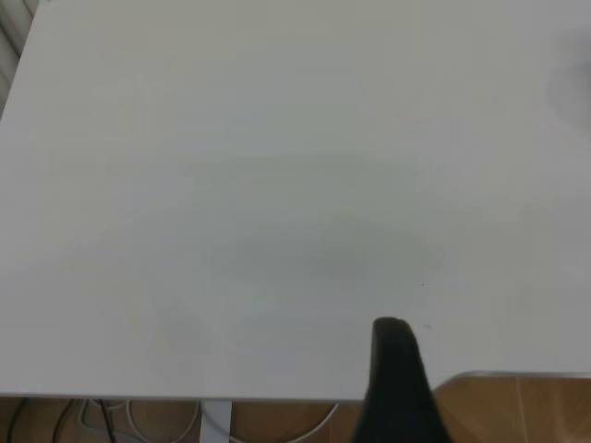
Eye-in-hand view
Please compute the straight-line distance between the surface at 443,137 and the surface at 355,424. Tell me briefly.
Close to 20.2 inches.
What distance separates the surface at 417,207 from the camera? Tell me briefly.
Somewhere near 21.0 inches.
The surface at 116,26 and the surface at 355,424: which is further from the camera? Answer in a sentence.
The surface at 116,26 is farther.
